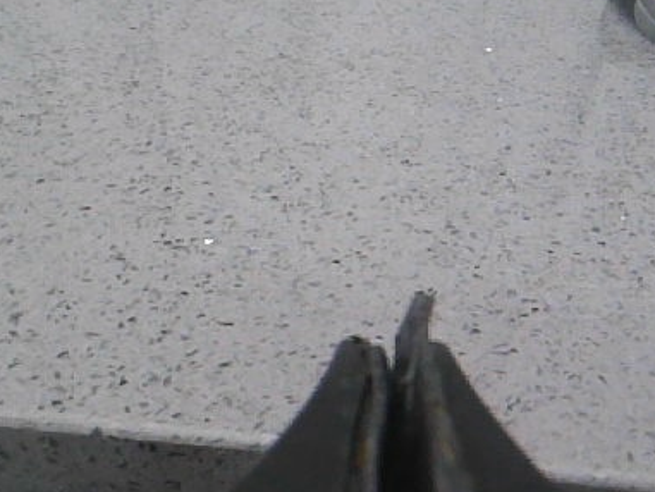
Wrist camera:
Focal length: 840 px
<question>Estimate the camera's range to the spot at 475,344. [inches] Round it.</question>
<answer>8 inches</answer>
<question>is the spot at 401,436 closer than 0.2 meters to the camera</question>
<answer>Yes</answer>
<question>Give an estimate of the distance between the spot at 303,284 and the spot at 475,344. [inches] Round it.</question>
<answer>2 inches</answer>
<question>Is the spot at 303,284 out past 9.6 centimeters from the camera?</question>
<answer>Yes</answer>
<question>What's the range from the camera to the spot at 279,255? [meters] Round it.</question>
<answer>0.24 meters</answer>
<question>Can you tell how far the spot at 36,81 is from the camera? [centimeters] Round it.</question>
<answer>32 centimeters</answer>
